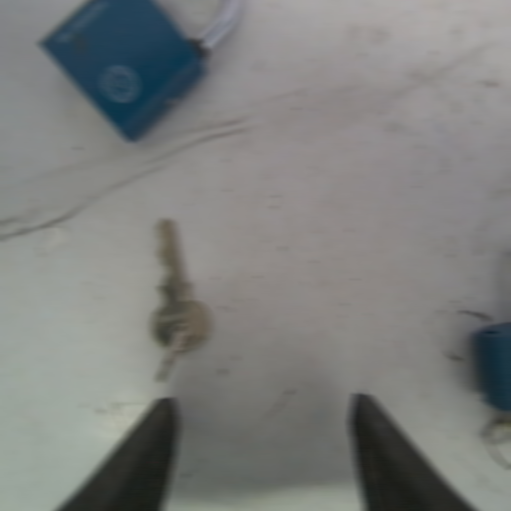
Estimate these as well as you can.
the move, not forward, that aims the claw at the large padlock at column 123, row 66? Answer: Left 0.041 meters; up 0.094 meters
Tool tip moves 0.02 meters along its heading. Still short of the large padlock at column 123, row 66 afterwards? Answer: Yes
